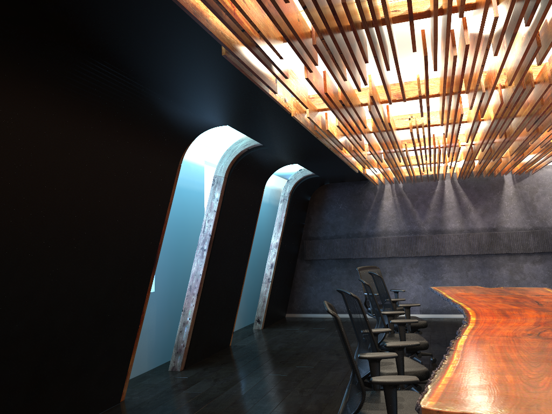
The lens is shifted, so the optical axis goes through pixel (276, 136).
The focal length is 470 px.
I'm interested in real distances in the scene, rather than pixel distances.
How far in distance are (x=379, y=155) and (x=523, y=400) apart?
511cm

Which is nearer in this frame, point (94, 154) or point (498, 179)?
point (94, 154)

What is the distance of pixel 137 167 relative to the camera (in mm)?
4892

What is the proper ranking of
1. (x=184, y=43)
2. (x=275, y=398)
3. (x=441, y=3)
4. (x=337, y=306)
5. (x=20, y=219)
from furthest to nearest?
(x=337, y=306) → (x=275, y=398) → (x=20, y=219) → (x=184, y=43) → (x=441, y=3)

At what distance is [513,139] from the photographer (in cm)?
644

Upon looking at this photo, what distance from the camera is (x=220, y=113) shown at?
16.6 ft

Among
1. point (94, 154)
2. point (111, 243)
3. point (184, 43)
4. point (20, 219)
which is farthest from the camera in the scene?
point (111, 243)

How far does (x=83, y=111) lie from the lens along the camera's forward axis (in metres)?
4.01

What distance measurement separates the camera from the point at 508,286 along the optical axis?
983 cm

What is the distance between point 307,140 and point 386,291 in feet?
7.54

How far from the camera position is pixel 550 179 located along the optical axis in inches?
393

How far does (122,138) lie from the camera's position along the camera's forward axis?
4.59m

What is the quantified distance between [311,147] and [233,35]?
3984 millimetres

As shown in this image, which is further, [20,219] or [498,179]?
[498,179]

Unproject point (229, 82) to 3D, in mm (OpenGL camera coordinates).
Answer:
(-403, 471, -4130)

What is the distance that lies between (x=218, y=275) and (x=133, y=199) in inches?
109

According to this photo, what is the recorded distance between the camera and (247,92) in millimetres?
4431

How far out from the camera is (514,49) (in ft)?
12.2

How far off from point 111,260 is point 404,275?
24.8 feet

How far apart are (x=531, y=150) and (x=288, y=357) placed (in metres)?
4.90

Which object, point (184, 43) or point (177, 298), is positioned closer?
point (184, 43)

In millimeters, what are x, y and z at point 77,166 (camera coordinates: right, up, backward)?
(-1720, -262, -4104)

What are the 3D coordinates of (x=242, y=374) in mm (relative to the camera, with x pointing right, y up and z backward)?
(-437, -3145, -6239)
